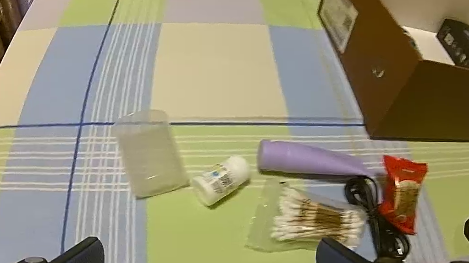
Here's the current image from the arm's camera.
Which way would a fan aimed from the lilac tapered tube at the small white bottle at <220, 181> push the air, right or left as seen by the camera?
Left.
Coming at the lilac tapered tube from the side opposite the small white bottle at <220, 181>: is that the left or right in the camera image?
Right.
